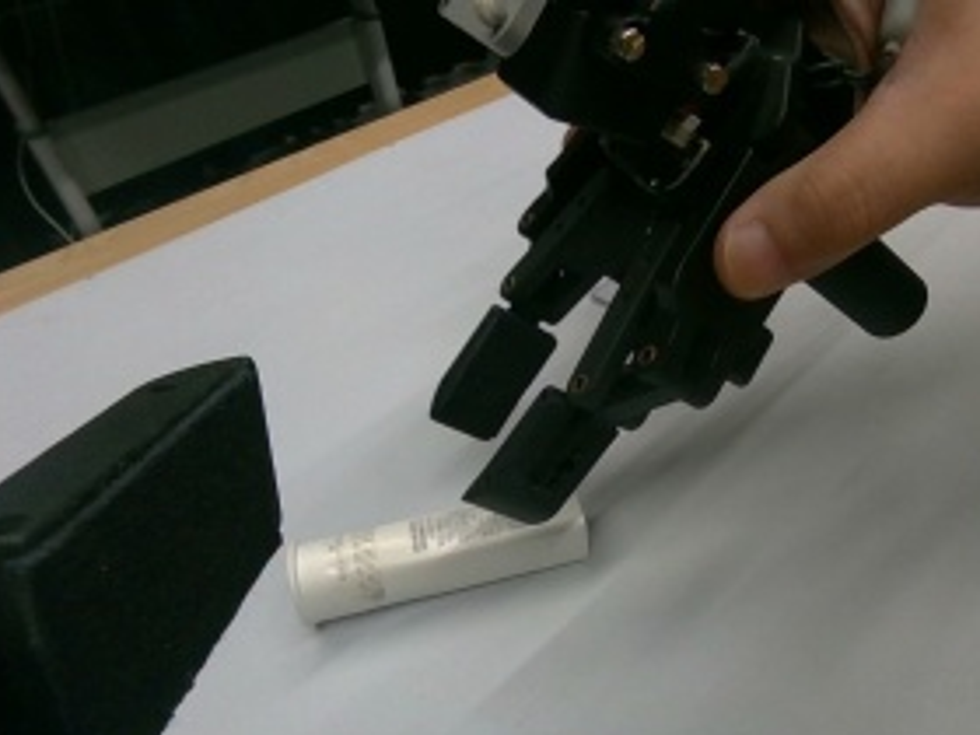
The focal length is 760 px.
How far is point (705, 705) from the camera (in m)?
0.204
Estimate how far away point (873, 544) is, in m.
0.238
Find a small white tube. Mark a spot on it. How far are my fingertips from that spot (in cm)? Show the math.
Where the fingertips would meet: at (648, 433), depth: about 11.2 cm
Small white tube: at (393, 565), depth: about 22.4 cm
Ahead = object depth - fingertip depth = 22.4 - 11.2 = 11.2 cm
Right of the fingertips: about -6.5 cm
Down from the fingertips: about 4.1 cm
Distance = sqrt(ahead^2 + right^2 + down^2) = sqrt(11.2^2 + (-6.5)^2 + 4.1^2) = 13.6 cm
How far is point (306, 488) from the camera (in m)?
0.280
